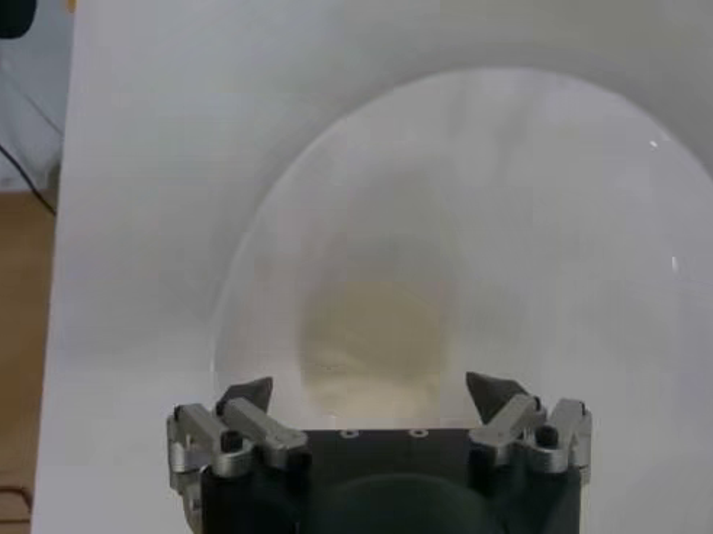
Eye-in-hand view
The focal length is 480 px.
Q: Is point [243, 469] farther from the camera than point [596, 277]? True or false?
A: false
Q: Along the optical axis, what's the offset from point [83, 425] to point [681, 308]?
A: Roughly 0.041 m.
Q: What's the camera's distance to point [449, 131]?
A: It's about 0.252 m away.
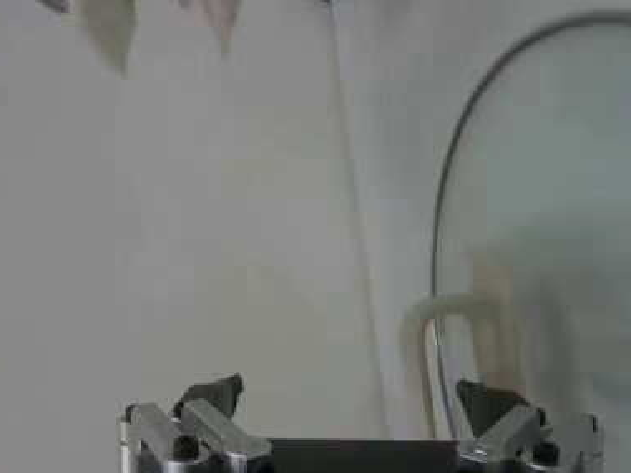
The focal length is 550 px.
Q: Is point [316, 425] farther from the camera than point [130, 25]? True or false?
A: true
Q: What's the camera's distance to point [465, 57]?
A: It's about 0.298 m away.
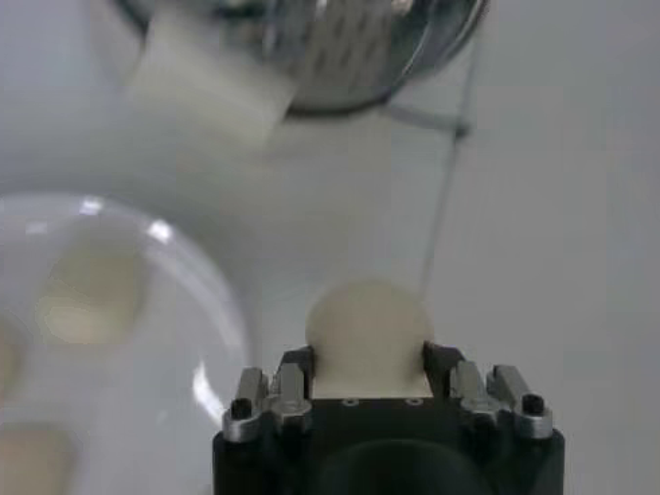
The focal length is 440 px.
Q: Is point [97, 219] farther from the camera than point [569, 191]? True or false?
A: false
Q: What's the camera's distance to point [221, 462]?
A: It's about 0.137 m away.
